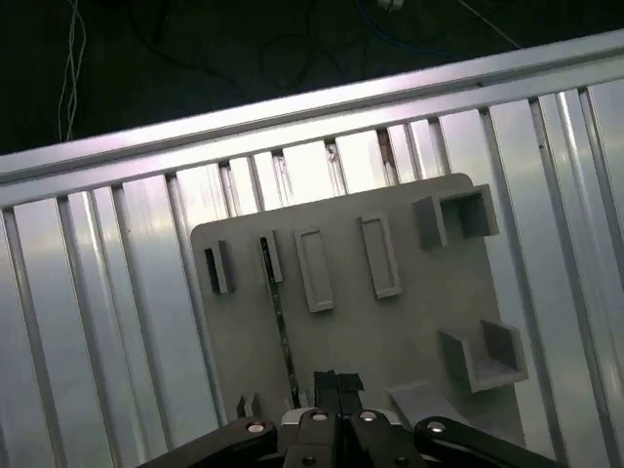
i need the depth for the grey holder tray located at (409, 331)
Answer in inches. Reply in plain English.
The grey holder tray located at (409, 331) has a depth from the camera of 10.9 inches.
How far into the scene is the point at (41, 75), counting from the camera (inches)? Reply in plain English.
The camera sees the point at (41, 75) at a depth of 43.6 inches.
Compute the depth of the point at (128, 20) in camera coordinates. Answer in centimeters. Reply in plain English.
From the lens, the point at (128, 20) is about 111.4 centimeters away.
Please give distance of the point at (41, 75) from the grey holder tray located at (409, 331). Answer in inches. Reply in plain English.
Measured point to point, the point at (41, 75) and the grey holder tray located at (409, 331) are 51.4 inches apart.
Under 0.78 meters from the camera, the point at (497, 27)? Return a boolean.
False
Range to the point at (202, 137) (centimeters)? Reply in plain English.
From the viewpoint of this photo, the point at (202, 137) is 28.8 centimeters away.
